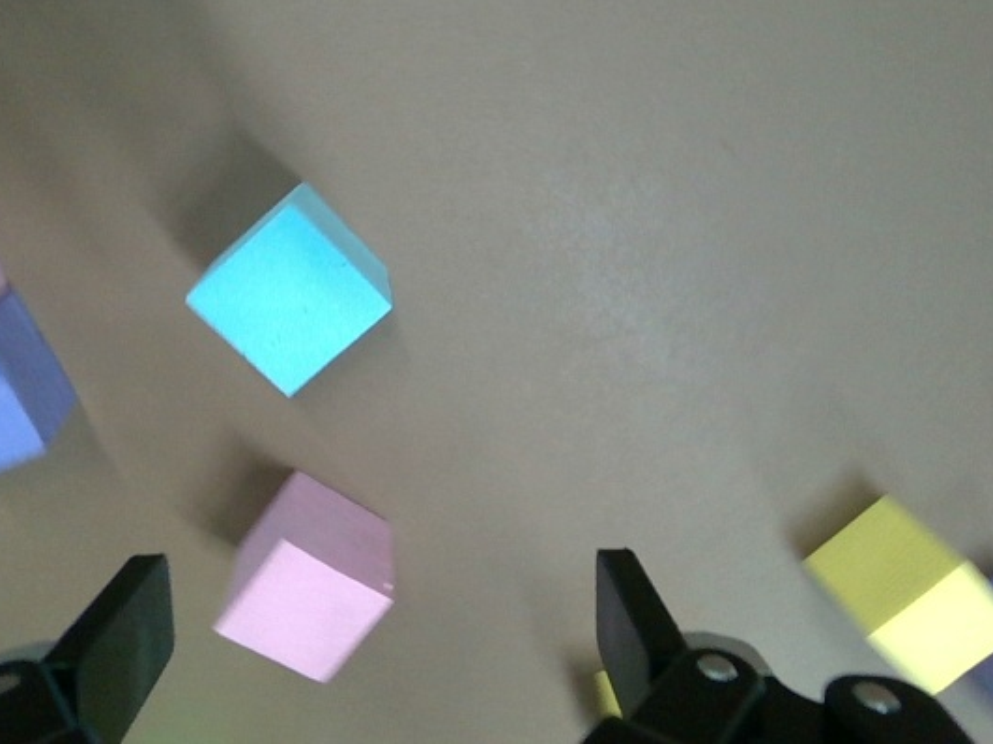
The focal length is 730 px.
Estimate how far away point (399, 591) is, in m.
0.408
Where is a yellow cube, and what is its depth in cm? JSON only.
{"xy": [924, 604], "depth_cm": 36.3}
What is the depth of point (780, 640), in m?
0.440
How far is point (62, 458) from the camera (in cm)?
37.0
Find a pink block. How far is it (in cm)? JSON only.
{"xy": [313, 574], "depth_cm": 32.6}
